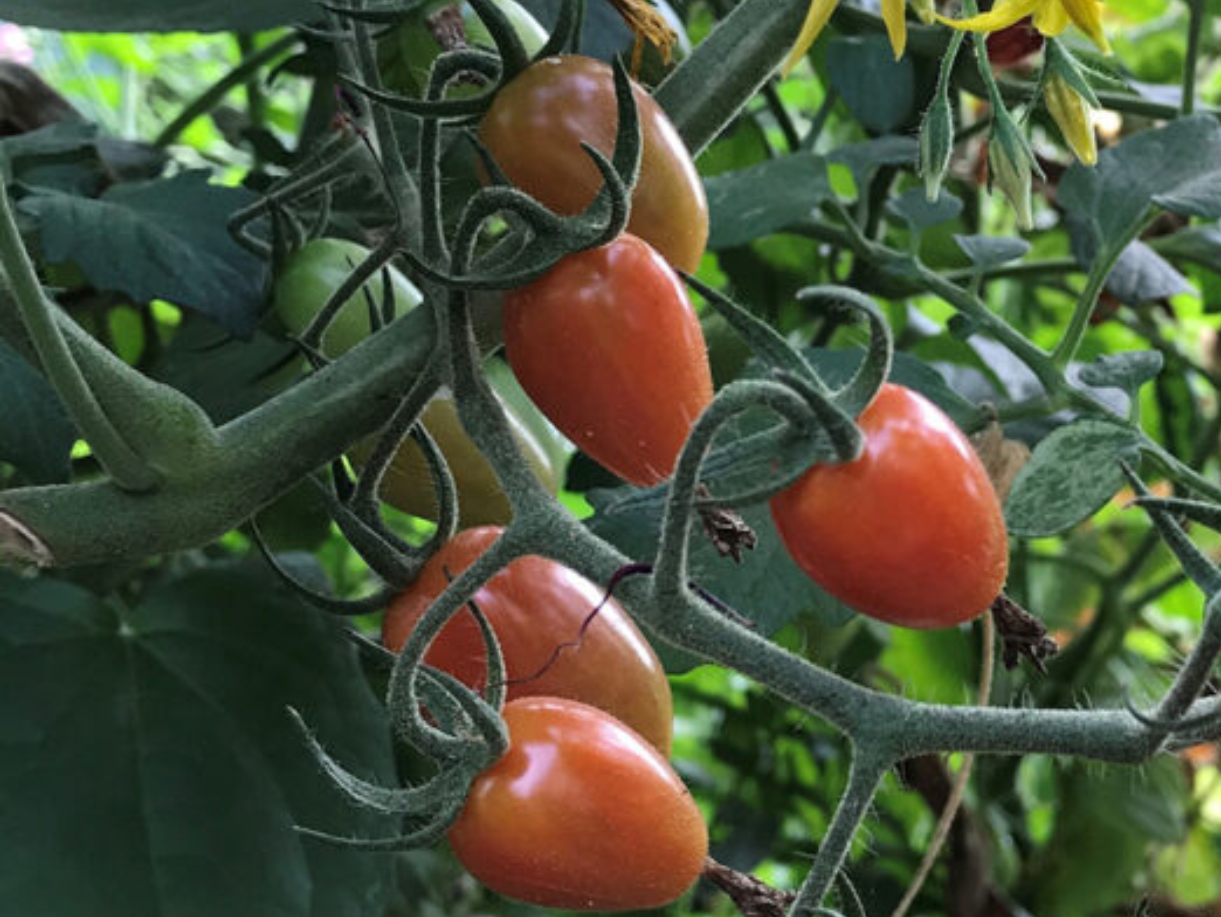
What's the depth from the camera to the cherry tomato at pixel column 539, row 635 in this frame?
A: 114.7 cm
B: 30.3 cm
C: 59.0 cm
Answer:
B: 30.3 cm
